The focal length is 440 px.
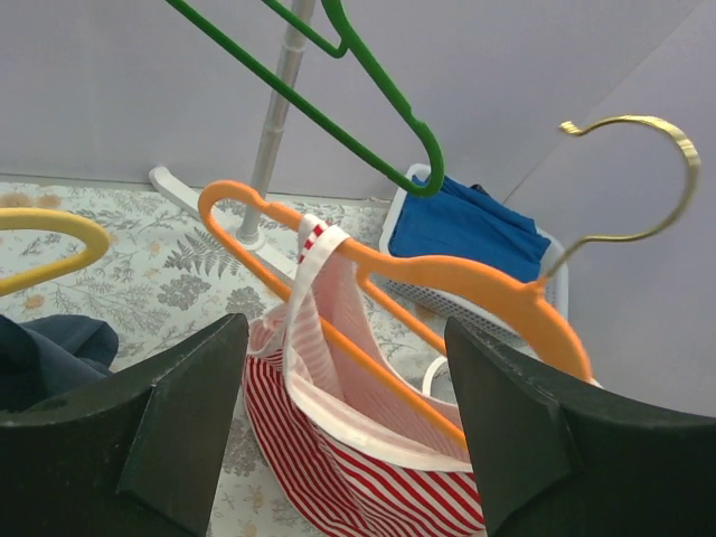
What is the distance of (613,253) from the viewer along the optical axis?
2.543 feet

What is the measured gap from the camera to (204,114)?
650mm

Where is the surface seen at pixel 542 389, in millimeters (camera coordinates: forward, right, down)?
(83, 37, 22)

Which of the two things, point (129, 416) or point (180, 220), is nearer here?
point (129, 416)

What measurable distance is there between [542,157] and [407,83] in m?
0.390

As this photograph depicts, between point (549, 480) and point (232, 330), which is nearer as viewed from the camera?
point (549, 480)

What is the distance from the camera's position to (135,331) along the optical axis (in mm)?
582

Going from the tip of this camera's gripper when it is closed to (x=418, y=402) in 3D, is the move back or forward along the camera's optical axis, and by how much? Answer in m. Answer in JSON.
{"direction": "forward", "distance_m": 0.139}

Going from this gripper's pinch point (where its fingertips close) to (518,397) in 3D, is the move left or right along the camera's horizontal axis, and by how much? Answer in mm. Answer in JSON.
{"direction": "right", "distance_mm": 35}

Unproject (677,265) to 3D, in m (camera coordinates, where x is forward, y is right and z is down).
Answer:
(0.682, 0.517, -0.011)

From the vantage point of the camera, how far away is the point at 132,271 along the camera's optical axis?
624 millimetres

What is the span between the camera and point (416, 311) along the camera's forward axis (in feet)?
2.523

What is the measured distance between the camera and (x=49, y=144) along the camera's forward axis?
629mm

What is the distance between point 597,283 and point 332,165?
0.533m

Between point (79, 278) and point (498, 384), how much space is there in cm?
63.6

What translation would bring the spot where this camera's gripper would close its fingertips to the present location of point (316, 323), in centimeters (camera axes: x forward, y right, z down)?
(13.1, -2.0, 1.5)

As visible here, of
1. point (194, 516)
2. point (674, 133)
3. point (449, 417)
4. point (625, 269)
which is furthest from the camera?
point (625, 269)

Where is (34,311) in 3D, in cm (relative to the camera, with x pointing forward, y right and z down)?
(55.0, -40.0, 4.9)

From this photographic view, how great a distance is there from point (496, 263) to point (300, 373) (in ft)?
1.932

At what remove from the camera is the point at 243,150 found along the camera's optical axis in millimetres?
721

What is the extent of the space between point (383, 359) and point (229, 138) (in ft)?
1.738

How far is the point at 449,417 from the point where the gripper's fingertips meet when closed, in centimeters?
17.7

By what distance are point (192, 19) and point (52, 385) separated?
0.342m

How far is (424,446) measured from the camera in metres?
0.298

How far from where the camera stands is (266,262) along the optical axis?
69.4 cm

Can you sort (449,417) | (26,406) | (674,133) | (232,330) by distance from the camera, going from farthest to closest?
(674,133)
(26,406)
(449,417)
(232,330)

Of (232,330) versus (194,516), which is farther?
(232,330)
